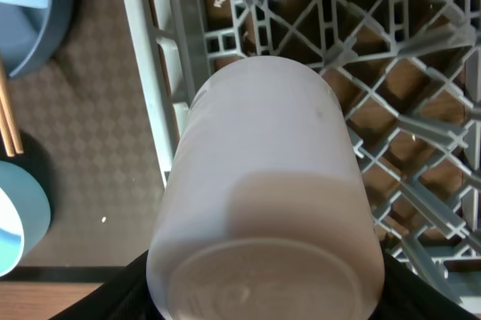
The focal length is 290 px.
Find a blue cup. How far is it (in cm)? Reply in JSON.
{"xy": [5, 247], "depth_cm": 31.1}
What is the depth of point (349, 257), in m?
0.063
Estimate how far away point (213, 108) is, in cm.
9.6
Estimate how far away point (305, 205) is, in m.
0.063
